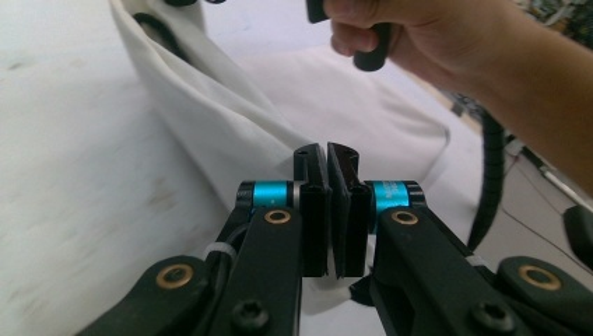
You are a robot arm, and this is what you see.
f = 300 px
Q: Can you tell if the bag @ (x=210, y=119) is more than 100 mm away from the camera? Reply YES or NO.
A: YES
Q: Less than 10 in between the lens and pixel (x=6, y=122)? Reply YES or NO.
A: YES
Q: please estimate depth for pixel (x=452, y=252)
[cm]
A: 6.2
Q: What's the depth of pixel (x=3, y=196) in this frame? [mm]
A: 136
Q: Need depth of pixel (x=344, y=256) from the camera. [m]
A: 0.085
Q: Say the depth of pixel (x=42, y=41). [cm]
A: 20.0
